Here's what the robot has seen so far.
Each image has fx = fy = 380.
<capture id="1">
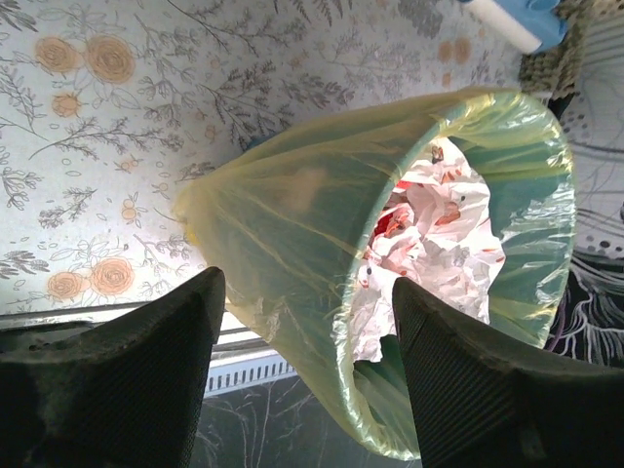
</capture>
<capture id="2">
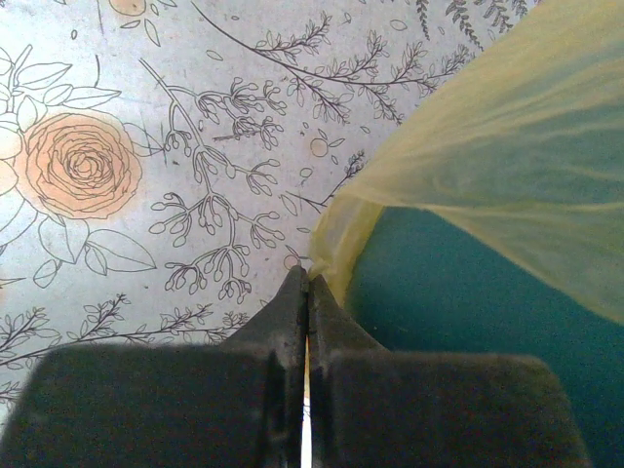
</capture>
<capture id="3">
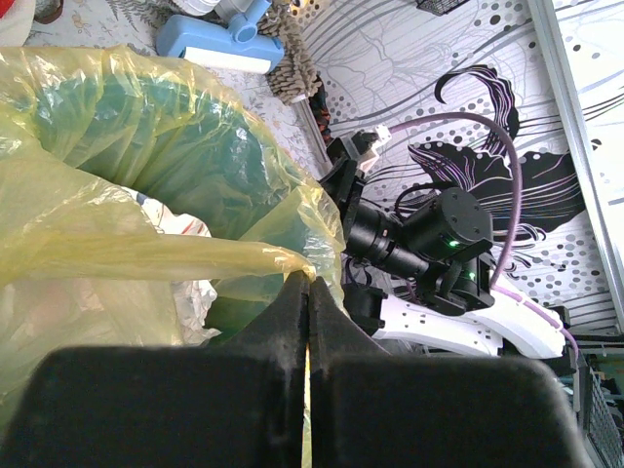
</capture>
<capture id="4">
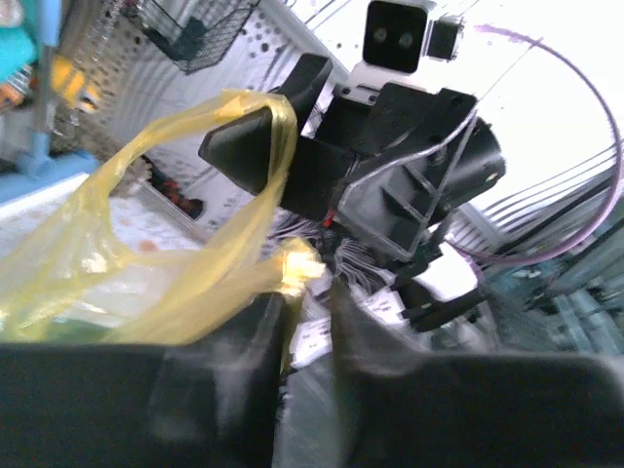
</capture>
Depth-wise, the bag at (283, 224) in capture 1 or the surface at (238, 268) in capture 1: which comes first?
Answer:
the bag at (283, 224) in capture 1
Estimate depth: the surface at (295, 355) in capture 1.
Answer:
8.8 inches
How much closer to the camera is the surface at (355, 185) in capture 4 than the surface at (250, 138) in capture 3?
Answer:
3.5 inches
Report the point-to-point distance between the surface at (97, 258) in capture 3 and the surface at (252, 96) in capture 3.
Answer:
23.9 inches
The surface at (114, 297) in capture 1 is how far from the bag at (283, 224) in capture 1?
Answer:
10.2 inches
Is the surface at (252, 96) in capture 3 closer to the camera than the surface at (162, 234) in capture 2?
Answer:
no
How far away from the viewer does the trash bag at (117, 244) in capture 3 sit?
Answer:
6.5 inches
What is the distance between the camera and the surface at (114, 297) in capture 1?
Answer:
15.1 inches
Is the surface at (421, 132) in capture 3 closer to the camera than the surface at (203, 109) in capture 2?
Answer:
no
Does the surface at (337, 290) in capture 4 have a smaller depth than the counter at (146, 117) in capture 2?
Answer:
yes
